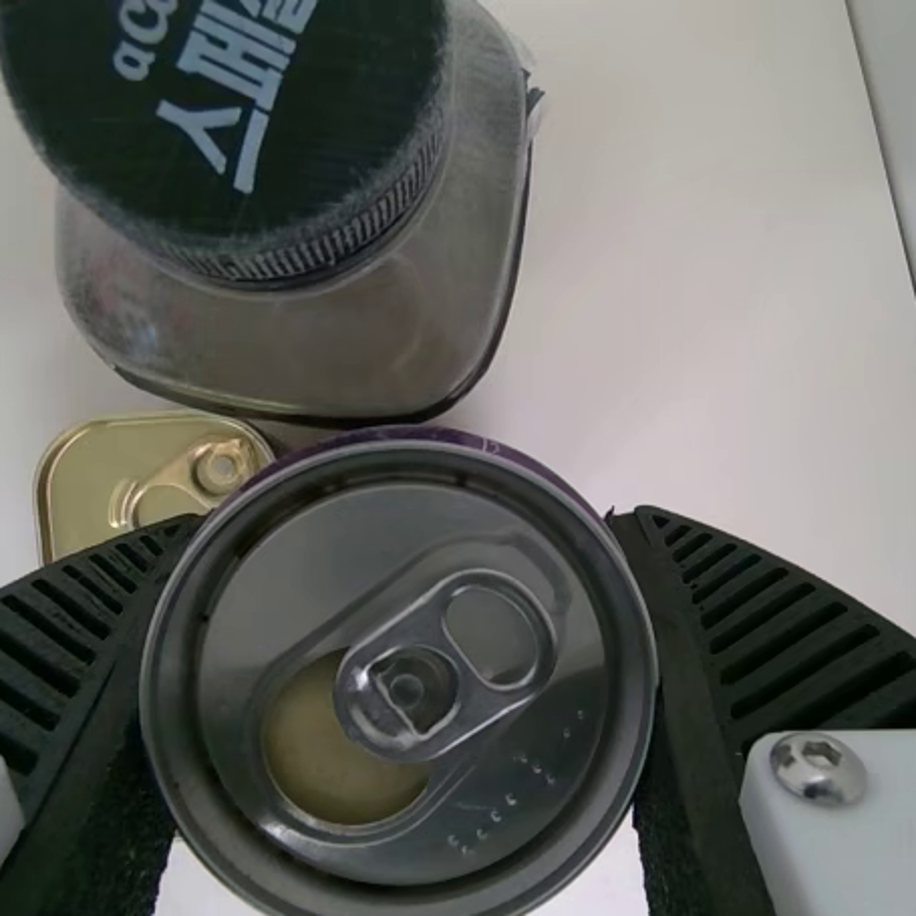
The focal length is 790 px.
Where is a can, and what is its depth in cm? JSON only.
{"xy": [399, 673], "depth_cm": 8.0}
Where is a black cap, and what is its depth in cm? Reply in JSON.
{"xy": [250, 139], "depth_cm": 6.7}
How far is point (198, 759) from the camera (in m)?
0.081
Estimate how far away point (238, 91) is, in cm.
6.7
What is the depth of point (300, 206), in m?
0.068
